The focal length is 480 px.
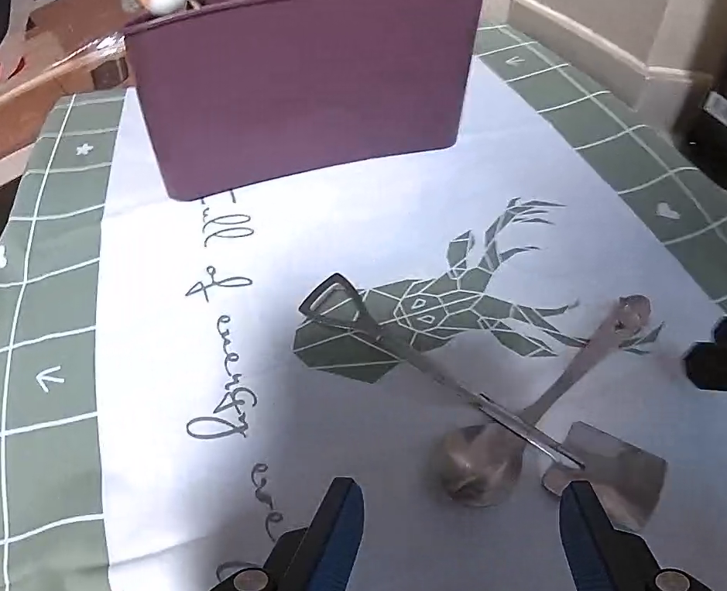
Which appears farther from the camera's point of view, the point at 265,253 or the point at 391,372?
the point at 265,253

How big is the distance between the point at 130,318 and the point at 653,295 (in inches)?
10.06

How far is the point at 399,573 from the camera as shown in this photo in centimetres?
13.3

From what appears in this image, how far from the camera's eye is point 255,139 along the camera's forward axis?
245 millimetres

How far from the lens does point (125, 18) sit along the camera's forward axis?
32.2 cm

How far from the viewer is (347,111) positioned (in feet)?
0.818

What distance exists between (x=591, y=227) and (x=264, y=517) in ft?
0.716

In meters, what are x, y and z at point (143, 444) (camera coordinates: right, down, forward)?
(-0.088, 0.053, 0.165)

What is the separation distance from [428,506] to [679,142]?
353 mm

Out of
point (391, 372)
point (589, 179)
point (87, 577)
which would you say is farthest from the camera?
point (589, 179)

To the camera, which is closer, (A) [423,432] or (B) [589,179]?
(A) [423,432]

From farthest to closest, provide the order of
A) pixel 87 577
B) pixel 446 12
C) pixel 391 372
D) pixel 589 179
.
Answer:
pixel 589 179, pixel 446 12, pixel 391 372, pixel 87 577

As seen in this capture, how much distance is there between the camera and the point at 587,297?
0.682 feet

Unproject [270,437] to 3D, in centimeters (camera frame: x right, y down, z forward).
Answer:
(-3.5, 5.0, 16.7)

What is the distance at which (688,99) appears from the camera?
30.8cm

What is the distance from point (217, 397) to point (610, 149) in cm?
28.5

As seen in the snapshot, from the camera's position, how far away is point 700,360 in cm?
14.6

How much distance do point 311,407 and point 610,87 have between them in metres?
0.336

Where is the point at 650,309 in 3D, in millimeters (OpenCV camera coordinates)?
(139, 3, 202)

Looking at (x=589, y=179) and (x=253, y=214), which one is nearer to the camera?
(x=253, y=214)

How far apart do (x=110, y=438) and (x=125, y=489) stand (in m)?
0.025

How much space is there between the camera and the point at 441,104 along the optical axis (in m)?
0.264

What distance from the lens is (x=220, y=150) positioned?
243mm
